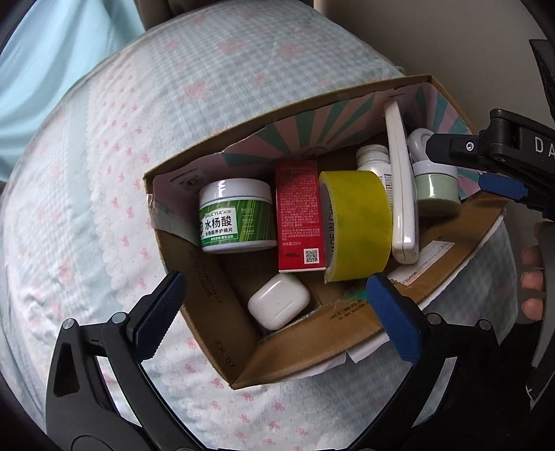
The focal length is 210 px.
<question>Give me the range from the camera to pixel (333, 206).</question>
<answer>0.142 metres</answer>
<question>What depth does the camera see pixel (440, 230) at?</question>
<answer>0.177 metres</answer>
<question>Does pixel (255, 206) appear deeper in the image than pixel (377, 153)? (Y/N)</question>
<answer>N</answer>
